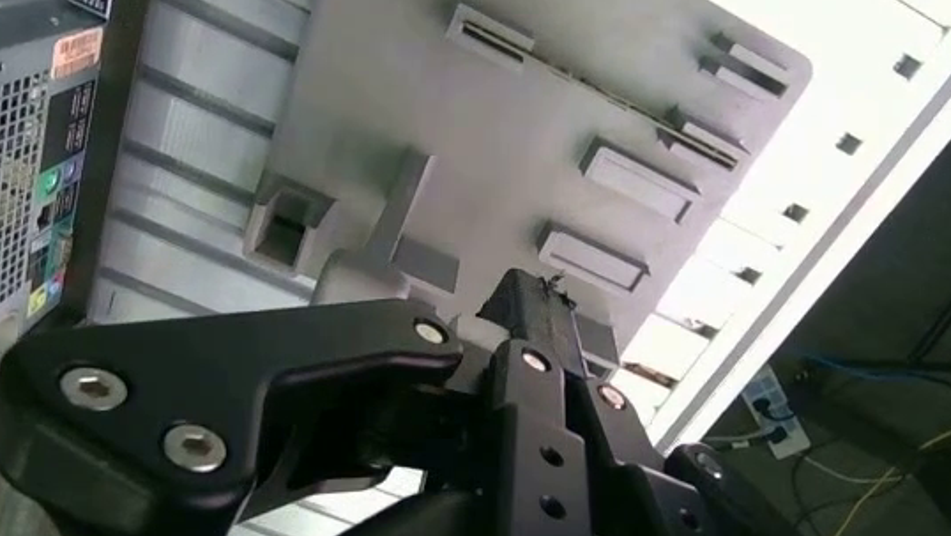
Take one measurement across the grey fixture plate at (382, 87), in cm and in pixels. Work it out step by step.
True size ≈ 21.8 cm
Edges: (300, 57), (732, 191)
Apparent size = √((732 - 300)² + (191 - 57)²) = 452 px
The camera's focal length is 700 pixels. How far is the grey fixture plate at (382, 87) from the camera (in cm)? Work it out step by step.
Distance from the camera = focal length × true size / apparent size = 700 × 21.8 / 452 = 33.8 cm
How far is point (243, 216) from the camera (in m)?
0.372
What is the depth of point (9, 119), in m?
0.266
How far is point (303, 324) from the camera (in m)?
0.099
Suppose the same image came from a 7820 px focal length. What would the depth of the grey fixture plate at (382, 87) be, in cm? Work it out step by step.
Distance from the camera = focal length × true size / apparent size = 7820 × 21.8 / 452 = 377.2 cm
